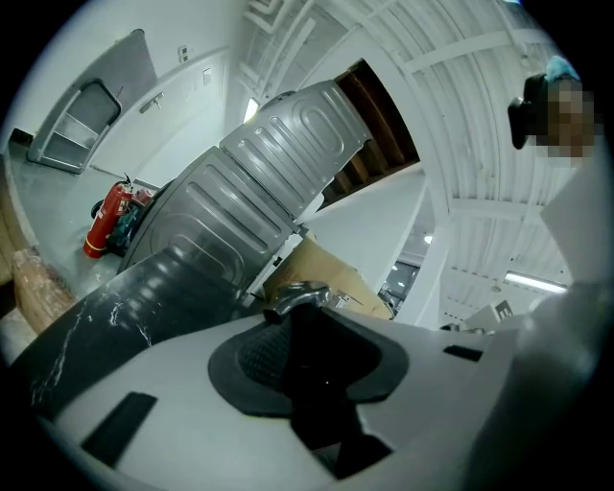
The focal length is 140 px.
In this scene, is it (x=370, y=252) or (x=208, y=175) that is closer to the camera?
(x=208, y=175)

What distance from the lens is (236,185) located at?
51.7cm

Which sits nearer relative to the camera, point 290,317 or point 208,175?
point 290,317

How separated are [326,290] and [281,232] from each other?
1.844 ft

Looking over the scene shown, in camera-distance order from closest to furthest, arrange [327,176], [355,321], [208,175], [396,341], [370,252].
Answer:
[396,341], [355,321], [208,175], [327,176], [370,252]

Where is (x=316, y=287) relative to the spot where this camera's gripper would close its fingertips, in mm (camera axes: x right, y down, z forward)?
(0, -20, -7)

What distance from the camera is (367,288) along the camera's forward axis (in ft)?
1.884

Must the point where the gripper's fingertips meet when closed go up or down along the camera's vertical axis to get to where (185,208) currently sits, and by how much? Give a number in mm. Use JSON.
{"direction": "up", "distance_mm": 175}

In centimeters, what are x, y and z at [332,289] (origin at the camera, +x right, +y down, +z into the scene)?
(11.3, 19.6, 56.6)

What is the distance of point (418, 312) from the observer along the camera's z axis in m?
1.276

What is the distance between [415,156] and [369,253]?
1.436 metres

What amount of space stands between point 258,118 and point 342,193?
1.677 meters

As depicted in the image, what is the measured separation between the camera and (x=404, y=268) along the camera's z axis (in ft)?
12.614

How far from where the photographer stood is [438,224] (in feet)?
5.420

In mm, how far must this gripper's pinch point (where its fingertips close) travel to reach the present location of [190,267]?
583

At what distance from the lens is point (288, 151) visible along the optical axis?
58.8 cm

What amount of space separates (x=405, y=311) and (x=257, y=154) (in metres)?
1.997

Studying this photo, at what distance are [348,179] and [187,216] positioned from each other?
6.291 ft

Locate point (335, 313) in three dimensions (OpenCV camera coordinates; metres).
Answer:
(0.022, 0.051, 0.096)

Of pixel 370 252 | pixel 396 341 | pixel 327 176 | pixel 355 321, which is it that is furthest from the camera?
pixel 370 252

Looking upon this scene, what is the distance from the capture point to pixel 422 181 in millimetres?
1301

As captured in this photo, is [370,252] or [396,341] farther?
[370,252]

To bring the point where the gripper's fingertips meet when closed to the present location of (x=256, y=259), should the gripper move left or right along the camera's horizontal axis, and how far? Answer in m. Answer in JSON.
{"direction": "left", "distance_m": 0.217}

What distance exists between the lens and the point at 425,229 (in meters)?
2.353

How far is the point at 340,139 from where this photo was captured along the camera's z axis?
706 mm

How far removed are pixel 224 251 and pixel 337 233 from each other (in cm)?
144.1

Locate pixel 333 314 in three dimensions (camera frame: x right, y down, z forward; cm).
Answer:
(2.0, 5.2, 9.5)
